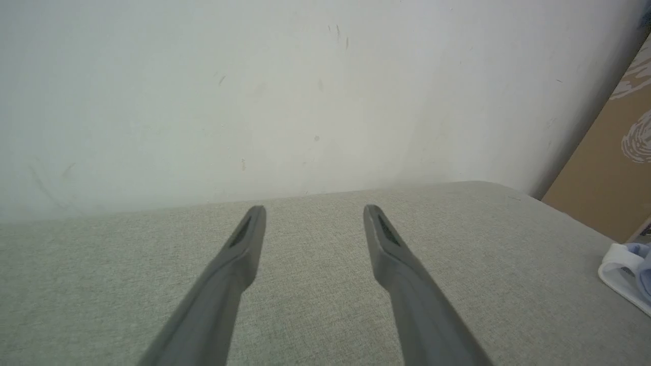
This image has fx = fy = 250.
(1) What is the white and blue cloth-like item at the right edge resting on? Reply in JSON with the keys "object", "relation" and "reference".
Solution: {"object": "white and blue cloth-like item", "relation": "on", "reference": "grey surface"}
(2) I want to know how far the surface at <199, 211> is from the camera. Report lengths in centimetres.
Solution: 27 cm
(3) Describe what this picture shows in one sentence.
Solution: Two dark gripper fingers reach over a mostly empty grey fabric-like surface in front of a scuffed white wall, with brown cardboard and a white and blue item at the right edge.
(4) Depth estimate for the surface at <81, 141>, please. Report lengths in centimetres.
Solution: 31 cm
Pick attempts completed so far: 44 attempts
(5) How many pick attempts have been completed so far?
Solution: 44 attempts
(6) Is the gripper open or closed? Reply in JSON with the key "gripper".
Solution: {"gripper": "open"}
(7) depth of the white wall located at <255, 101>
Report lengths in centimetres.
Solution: 37 cm
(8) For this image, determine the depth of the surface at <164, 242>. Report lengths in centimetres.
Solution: 22 cm
